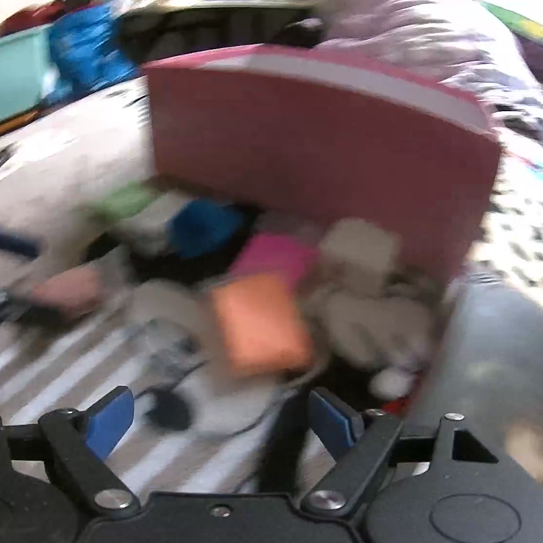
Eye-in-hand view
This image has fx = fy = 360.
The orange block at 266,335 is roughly 1.6 inches across.
